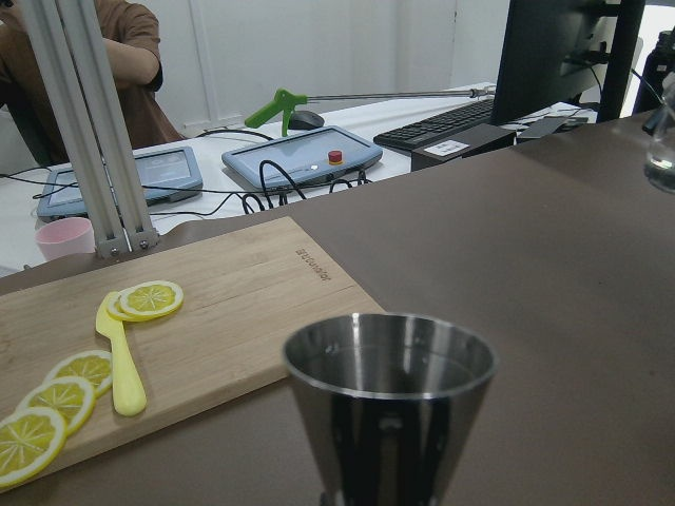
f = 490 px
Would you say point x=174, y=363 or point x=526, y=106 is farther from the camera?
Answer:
That's point x=526, y=106.
